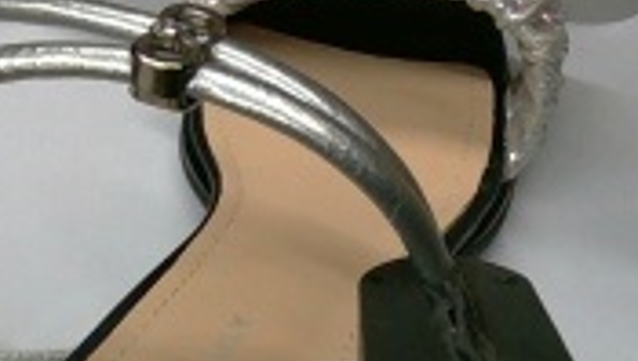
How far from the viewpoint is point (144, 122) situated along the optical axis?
8.89 inches

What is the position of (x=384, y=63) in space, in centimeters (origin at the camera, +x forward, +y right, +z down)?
(21.0, 1.7, -3.0)

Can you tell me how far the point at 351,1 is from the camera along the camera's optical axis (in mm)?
216

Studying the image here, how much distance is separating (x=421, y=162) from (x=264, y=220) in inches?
1.58

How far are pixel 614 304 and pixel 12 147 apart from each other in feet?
0.53

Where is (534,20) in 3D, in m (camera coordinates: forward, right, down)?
(0.174, 0.047, -0.034)

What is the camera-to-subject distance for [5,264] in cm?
19.5

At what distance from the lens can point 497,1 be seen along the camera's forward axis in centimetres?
17.4

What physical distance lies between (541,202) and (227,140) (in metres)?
0.08

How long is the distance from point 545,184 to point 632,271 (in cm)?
3.2

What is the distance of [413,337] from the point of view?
8.5 cm

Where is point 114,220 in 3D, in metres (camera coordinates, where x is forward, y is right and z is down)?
(0.201, -0.050, 0.010)

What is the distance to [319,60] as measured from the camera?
21.2 cm

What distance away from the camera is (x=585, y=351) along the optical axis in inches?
6.38

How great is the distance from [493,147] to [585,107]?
0.147ft

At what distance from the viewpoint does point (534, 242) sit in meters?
0.18

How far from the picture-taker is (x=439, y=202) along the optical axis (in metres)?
0.17

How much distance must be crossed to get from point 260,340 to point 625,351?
8.1 centimetres
